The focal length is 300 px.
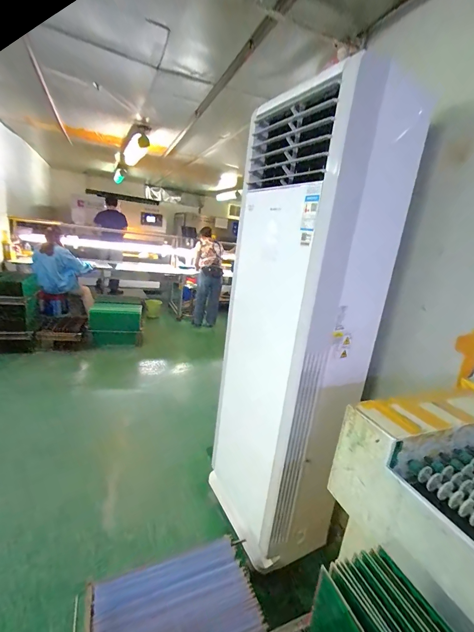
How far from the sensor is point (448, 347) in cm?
125.3

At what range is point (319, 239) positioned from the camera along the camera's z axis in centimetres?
103.8

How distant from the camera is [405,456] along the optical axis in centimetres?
73.0

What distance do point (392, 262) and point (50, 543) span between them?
2028 mm

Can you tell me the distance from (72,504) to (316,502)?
131.6 centimetres

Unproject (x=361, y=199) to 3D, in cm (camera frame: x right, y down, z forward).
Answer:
(42.3, -39.7, 102.7)

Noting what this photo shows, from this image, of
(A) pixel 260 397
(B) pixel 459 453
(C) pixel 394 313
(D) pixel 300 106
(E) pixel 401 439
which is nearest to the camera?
(E) pixel 401 439

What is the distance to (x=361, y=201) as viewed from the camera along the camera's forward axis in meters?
1.032

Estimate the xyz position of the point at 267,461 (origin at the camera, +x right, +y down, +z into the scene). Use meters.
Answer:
(0.179, 0.858, 1.790)

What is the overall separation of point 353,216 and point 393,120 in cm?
33.4

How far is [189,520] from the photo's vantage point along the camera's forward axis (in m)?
1.756

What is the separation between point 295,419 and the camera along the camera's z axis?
3.880 feet

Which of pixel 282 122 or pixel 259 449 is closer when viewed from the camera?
pixel 282 122

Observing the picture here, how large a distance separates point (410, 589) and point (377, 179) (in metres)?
1.081

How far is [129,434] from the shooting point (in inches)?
85.31

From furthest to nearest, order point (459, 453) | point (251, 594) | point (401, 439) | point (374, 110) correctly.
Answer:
point (251, 594)
point (374, 110)
point (459, 453)
point (401, 439)

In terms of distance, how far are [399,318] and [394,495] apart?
988 millimetres

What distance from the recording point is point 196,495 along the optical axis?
1859mm

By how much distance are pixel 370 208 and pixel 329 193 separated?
0.172 metres

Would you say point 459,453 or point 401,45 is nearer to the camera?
point 459,453

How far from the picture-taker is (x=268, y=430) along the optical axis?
5.926ft

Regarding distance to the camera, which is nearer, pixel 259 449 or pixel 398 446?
pixel 398 446

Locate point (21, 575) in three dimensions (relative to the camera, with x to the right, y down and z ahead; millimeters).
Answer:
(-955, 1146, 1339)
